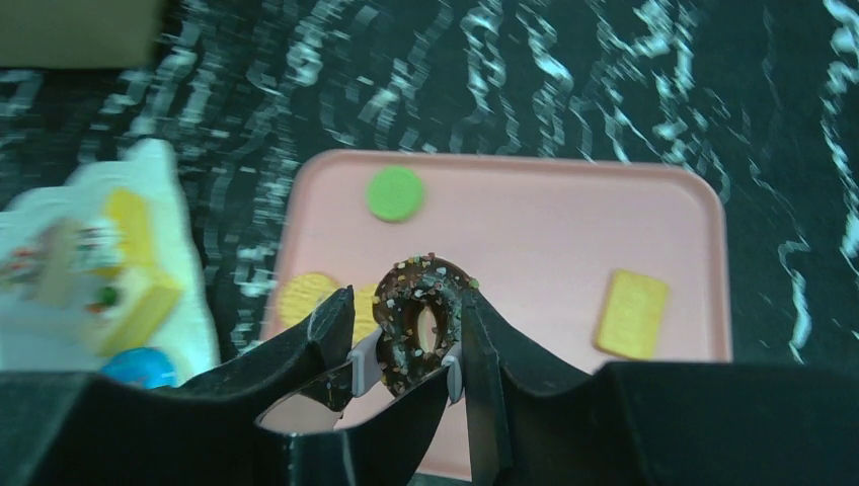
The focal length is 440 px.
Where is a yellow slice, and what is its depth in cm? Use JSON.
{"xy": [627, 333], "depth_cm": 28.4}
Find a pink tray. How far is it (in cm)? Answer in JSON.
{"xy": [541, 223], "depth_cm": 31.9}
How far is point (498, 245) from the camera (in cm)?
31.8
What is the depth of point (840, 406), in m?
0.03
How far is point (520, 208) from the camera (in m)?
0.32
